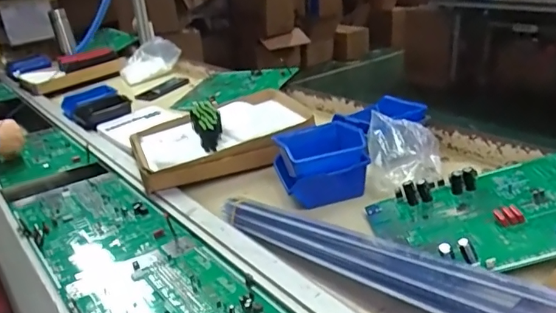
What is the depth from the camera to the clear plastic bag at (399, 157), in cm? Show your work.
Opposite edges: (389, 117), (389, 194)
Real size across the line of sight ≈ 11.9 cm
Size in pixels = 194 - 117 = 77 px
Focal length ≈ 480 px
Distance from the camera = focal length · real size / size in pixels = 480 · 11.9 / 77 = 74.2 cm
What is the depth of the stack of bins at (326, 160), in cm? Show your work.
Opposite edges: (275, 170), (366, 148)
Real size across the line of sight ≈ 14.9 cm
Size in pixels = √((366 - 275)² + (170 - 148)²) = 94 px
Distance from the camera = focal length · real size / size in pixels = 480 · 14.9 / 94 = 76.1 cm
